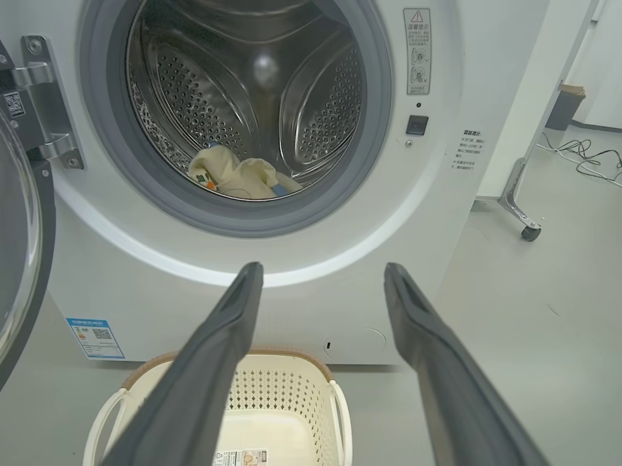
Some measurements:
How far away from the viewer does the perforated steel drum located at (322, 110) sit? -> The depth is 60cm.
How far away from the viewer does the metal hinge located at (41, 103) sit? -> The depth is 32cm.
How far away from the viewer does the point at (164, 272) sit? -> The depth is 45cm.
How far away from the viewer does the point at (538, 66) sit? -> The depth is 93cm.
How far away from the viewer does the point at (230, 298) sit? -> The depth is 9cm.
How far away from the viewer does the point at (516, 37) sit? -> The depth is 29cm.
